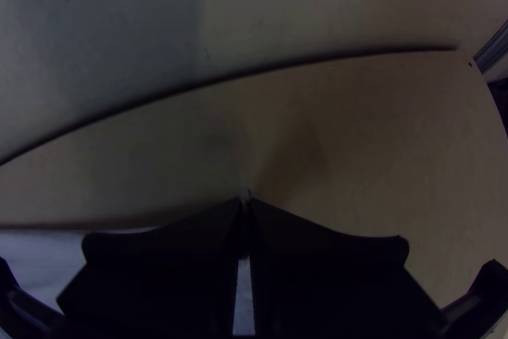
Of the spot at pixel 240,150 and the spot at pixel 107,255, the spot at pixel 240,150 is lower.
